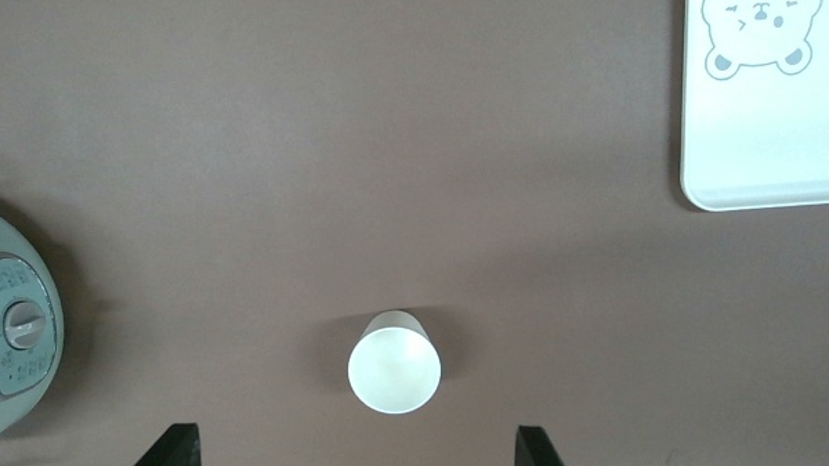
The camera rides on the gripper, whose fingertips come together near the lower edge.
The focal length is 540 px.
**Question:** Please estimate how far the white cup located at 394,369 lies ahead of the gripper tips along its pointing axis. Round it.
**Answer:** 0.27 m

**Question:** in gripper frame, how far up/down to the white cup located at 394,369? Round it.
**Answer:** down 0.06 m

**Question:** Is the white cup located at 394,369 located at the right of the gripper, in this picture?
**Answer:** yes

